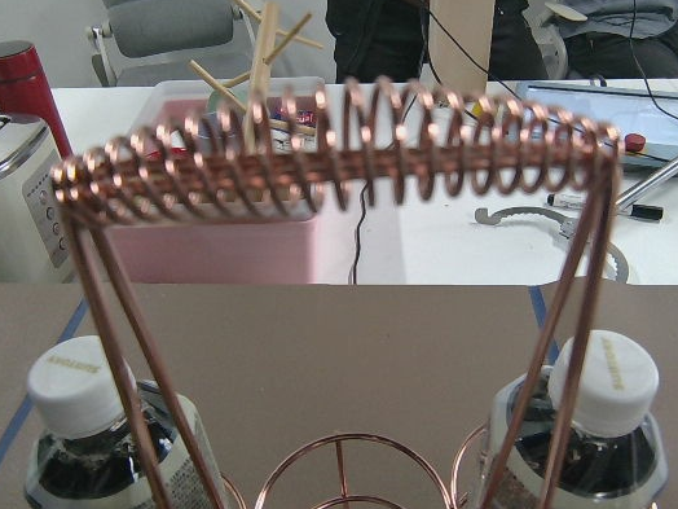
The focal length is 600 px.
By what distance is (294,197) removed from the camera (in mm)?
100

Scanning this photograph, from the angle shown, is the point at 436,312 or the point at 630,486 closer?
the point at 630,486

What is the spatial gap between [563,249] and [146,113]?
0.57 m

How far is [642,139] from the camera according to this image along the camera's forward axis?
83.3 centimetres

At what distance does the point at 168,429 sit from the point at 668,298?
17.81 inches

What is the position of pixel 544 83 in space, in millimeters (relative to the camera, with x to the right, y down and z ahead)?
(358, -298, 1035)

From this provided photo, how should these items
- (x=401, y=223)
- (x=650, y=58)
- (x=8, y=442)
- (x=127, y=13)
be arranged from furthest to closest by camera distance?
(x=127, y=13) > (x=650, y=58) > (x=401, y=223) > (x=8, y=442)

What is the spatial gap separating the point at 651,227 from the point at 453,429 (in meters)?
0.49

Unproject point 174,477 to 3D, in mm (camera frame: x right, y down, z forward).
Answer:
(-58, 79, 216)

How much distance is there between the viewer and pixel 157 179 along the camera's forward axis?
10.2cm

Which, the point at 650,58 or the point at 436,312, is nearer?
the point at 436,312

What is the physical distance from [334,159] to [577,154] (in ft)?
0.13

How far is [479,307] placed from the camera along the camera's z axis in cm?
51.5

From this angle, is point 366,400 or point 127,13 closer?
point 366,400

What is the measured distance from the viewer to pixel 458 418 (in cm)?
42.9

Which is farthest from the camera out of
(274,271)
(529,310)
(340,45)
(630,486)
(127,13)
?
(127,13)

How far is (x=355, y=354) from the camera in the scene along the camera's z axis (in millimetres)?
481

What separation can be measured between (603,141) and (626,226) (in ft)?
2.44

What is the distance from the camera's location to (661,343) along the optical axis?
0.47 meters

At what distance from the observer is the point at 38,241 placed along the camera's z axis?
64.2 centimetres

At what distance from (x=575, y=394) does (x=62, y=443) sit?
16.9 centimetres

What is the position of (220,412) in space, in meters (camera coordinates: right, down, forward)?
(-0.086, 0.115, 0.445)

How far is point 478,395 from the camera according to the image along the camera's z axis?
44.4 centimetres
